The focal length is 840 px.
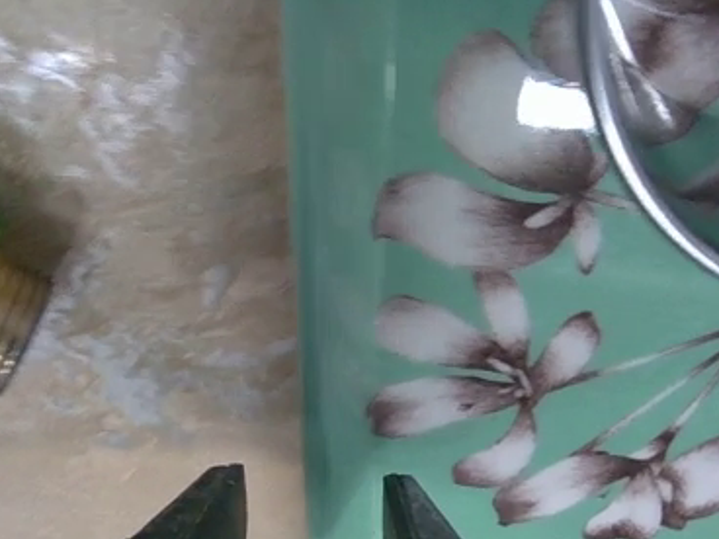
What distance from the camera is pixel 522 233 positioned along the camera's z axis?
124 mm

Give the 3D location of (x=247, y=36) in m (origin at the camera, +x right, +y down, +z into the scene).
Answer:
(-0.014, -0.029, 0.110)

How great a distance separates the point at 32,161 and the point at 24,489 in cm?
8.2

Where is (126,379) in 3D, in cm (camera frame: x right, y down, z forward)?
(-4.2, 2.0, 14.9)

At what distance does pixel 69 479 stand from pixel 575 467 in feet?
0.333

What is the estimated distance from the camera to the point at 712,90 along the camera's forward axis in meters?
0.109

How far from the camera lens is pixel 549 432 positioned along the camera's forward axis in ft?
0.503

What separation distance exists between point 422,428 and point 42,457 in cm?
7.6

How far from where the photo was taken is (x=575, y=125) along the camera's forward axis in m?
0.113

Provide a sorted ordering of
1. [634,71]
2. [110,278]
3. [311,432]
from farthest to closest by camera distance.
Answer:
[311,432] > [110,278] > [634,71]

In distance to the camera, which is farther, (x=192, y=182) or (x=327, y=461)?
(x=327, y=461)

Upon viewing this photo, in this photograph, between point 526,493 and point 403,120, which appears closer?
point 403,120

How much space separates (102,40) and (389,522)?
0.244ft

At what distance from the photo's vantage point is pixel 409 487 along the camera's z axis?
0.124 metres

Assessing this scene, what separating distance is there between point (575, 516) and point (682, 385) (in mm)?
41

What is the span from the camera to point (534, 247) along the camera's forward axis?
4.97 inches

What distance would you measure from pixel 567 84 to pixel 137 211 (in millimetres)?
64

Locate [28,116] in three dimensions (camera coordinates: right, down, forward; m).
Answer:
(-0.045, -0.021, 0.116)

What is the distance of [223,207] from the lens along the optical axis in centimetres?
12.6

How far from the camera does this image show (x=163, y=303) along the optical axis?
138 millimetres

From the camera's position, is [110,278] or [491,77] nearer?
[491,77]

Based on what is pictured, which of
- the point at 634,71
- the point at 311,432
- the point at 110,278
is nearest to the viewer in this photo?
the point at 634,71

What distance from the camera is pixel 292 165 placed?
0.121 m
